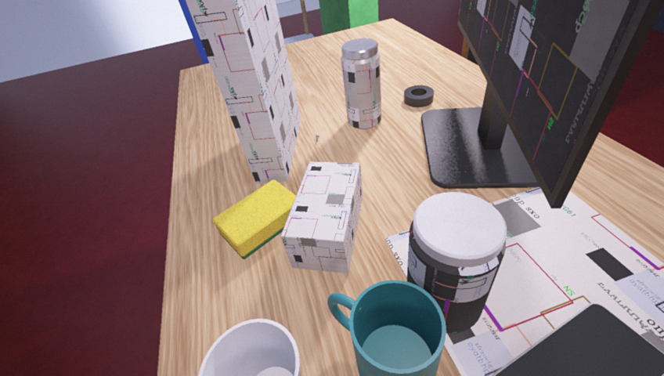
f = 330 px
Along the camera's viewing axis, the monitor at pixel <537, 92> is three hundred twenty-one millimetres out.
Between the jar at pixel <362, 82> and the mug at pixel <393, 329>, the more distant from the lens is the jar.
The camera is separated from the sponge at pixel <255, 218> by four hundred fifty-six millimetres.
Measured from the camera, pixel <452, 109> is six hundred thirty-four millimetres away.
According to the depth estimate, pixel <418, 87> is seven hundred millimetres from the camera.
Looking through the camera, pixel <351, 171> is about four hundred fifty-one millimetres away.
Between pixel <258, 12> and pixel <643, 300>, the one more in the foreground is pixel <643, 300>.
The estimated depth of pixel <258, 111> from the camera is four hundred sixty-six millimetres.
